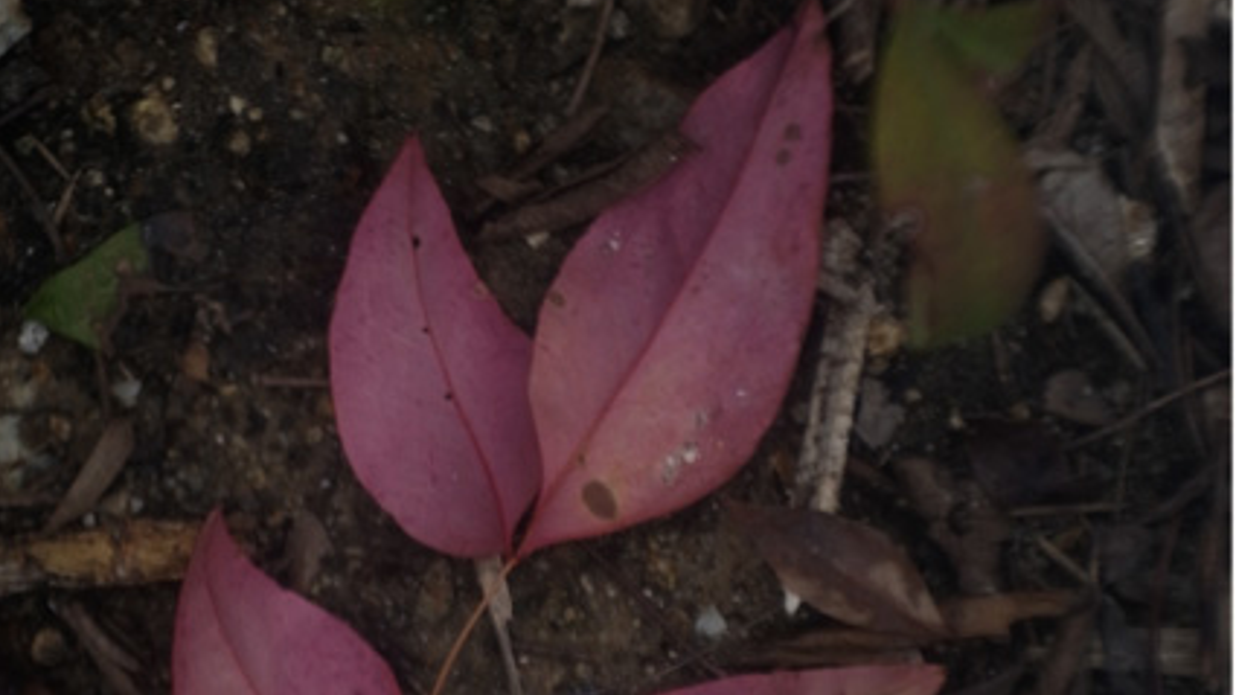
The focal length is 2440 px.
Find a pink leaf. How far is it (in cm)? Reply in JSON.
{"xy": [684, 306], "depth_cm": 22.3}
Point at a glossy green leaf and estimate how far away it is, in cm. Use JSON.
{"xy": [955, 170], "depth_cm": 23.3}
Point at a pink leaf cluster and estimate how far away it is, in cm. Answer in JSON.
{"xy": [516, 489], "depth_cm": 22.7}
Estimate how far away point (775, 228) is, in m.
0.223
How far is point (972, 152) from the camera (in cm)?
23.3
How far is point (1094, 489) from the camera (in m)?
0.236
